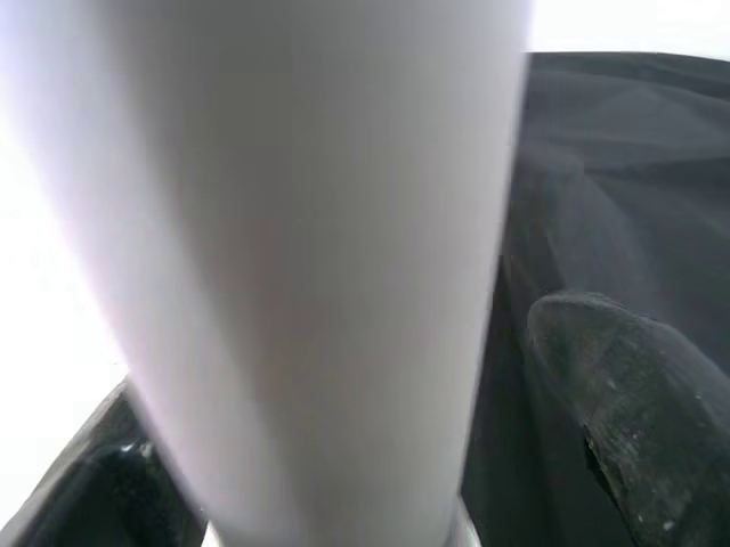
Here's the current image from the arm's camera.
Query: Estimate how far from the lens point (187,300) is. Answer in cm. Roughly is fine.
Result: Around 8 centimetres
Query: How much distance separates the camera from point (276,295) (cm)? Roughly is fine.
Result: Around 7 centimetres
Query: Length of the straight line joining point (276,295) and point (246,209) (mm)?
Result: Around 14 millimetres
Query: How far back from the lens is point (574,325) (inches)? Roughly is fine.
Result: Around 3 inches
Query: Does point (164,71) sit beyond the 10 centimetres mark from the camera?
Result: No
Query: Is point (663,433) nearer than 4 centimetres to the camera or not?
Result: No
